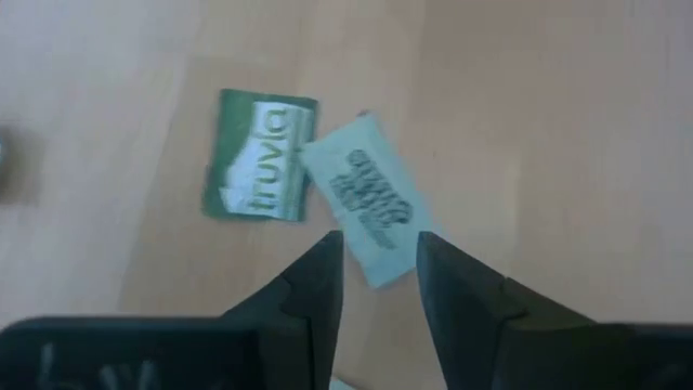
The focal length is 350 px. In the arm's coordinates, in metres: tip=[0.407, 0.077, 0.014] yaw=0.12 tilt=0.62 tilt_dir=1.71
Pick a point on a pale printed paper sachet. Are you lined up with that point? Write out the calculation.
Pale printed paper sachet: pixel (370, 198)
Going straight down, the gripper lands at: (373, 259)
Offset right in the image ≈ -0.001 m
Offset up in the image ≈ 0.023 m
Image right, in the arm's axes = (cos(yaw), sin(yaw)) = (cos(0.12), sin(0.12)) = (0.993, 0.120)
Image up, in the arm's axes = (-sin(yaw), cos(yaw)) = (-0.120, 0.993)
Move = offset right × image right + offset up × image up = -0.001 × (0.993, 0.120) + 0.023 × (-0.120, 0.993) = (-0.004, 0.023) m
Goal = tip + move = (0.407, 0.077) + (-0.004, 0.023) = (0.403, 0.100) m
Distance to move = √((-0.004)² + 0.023²) = 0.023 m
Lined up (within 0.02 m)? 0.023 ≥ 0.02, so no
